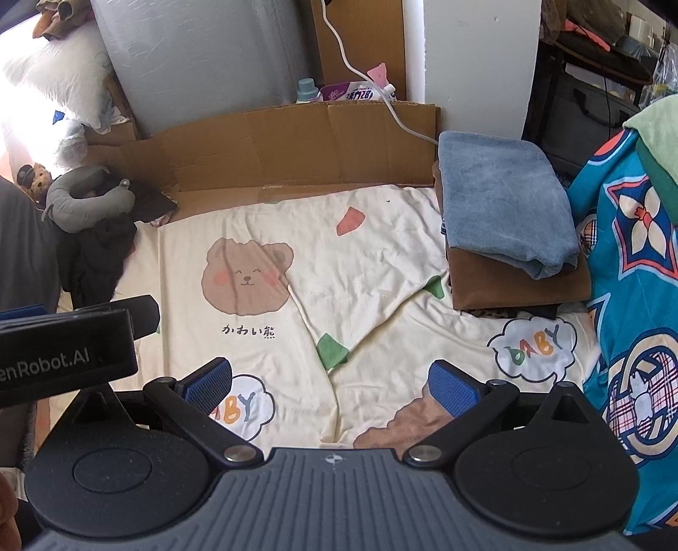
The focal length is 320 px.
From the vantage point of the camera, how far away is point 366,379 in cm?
46.3

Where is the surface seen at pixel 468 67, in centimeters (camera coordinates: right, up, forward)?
(24.9, 42.0, 45.3)

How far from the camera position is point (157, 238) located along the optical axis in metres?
0.685

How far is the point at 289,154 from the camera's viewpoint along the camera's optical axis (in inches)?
27.53

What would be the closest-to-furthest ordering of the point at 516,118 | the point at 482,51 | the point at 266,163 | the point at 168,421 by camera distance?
the point at 168,421 → the point at 482,51 → the point at 516,118 → the point at 266,163

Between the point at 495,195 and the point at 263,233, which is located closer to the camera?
the point at 495,195

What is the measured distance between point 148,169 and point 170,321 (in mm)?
514

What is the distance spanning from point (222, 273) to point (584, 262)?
2.267ft

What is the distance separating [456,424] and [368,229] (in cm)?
58.0

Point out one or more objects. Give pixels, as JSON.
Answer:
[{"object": "teal patterned cloth", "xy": [632, 297]}]

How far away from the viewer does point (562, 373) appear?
40.8cm

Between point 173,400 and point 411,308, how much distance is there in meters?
0.471

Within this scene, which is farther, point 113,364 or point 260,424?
point 260,424

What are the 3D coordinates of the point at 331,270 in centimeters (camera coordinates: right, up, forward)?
(-1.2, 3.3, 58.5)

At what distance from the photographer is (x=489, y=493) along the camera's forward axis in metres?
0.042

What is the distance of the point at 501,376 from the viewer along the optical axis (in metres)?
0.426

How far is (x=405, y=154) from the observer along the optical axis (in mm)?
639

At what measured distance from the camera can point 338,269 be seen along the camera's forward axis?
23.03 inches
